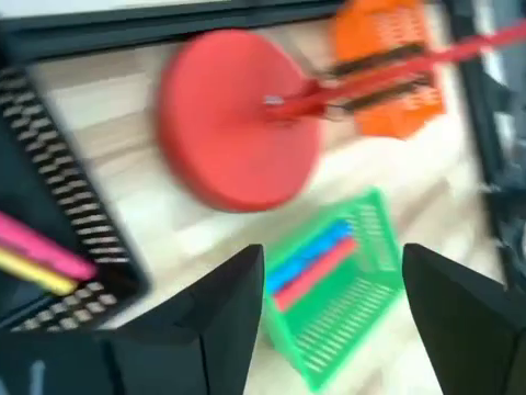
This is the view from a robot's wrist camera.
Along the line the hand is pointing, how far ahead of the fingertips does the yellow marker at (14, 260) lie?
Approximately 7.2 centimetres.

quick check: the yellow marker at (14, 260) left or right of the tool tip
Left.

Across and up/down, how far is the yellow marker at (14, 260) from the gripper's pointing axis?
Left 16.9 centimetres, down 4.1 centimetres.

